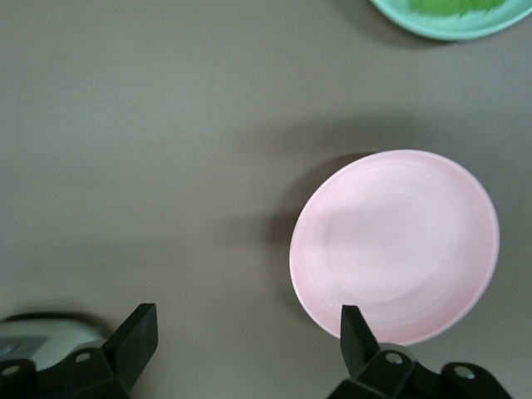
Hey, how wide's the pink plate at column 396, row 237 (cm)?
Answer: 19.7 centimetres or so.
Between the pale blue plate at column 474, row 25 and the pink plate at column 396, row 237, how far is it (cm)?
Answer: Approximately 19.9 centimetres.
